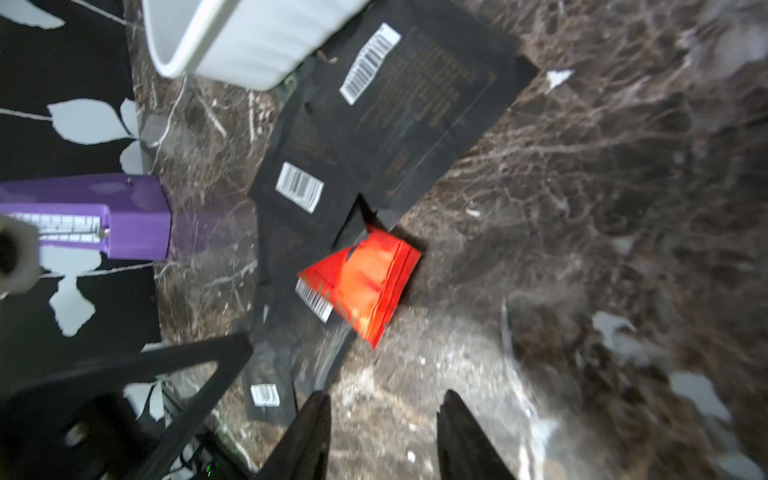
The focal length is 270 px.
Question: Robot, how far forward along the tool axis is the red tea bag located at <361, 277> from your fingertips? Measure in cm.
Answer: 5.5 centimetres more.

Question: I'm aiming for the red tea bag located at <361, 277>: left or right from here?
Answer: From what I can see, left.

